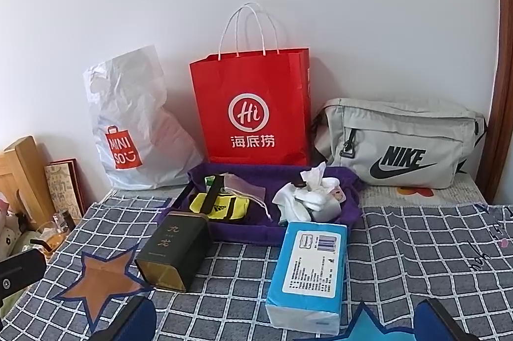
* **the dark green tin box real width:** 9.1 centimeters
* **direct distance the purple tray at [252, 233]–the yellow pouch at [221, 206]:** 9.6 centimeters
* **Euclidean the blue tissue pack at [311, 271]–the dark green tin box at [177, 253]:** 19.3 centimeters
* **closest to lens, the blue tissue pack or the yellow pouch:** the blue tissue pack
